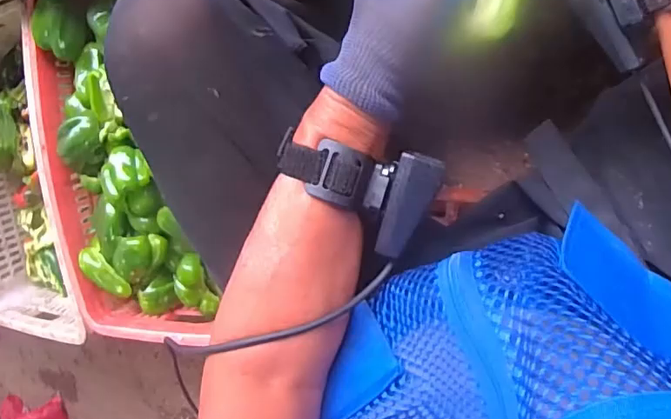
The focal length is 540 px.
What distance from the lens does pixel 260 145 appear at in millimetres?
358

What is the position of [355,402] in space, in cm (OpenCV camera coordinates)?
(0.7, 13.2, 35.0)

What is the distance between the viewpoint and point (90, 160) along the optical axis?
2.248 ft

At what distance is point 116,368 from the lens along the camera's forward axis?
1138 millimetres

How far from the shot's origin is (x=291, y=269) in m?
0.327

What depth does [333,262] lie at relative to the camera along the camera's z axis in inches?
13.32

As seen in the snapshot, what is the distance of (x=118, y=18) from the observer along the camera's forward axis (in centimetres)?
32.3

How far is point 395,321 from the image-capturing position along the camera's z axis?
0.342 metres

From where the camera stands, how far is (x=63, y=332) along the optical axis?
76.0 centimetres

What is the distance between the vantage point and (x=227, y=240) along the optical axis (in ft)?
1.296
